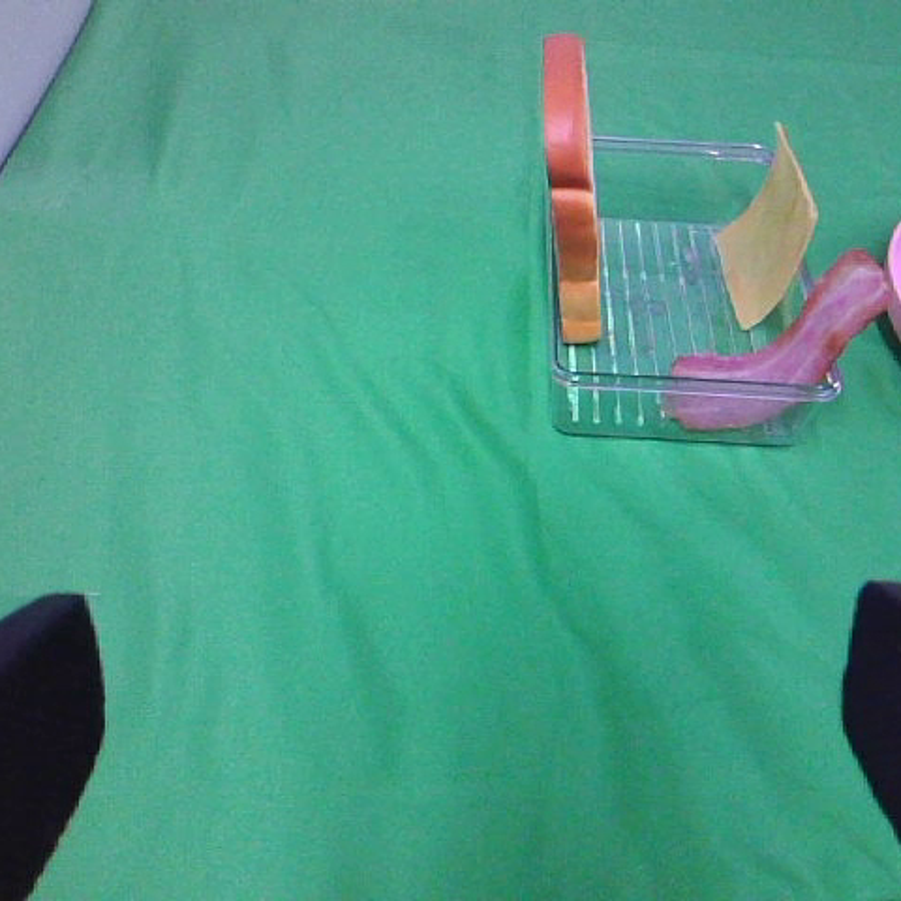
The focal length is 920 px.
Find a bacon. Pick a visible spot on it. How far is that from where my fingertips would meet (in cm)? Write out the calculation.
Where the fingertips would meet: pixel (472, 652), depth ~ 12.1 cm
Bacon: pixel (855, 291), depth ~ 42.8 cm
Ahead = object depth - fingertip depth = 42.8 - 12.1 = 30.7 cm
Right of the fingertips ~ 17.5 cm
Down from the fingertips ~ -8.6 cm
Total distance = sqrt(ahead**2 + right**2 + down**2) = sqrt(30.7**2 + 17.5**2 + (-8.6)**2) = 36.4 cm
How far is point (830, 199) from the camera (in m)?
0.599
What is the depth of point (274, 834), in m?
0.337
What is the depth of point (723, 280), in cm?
54.3
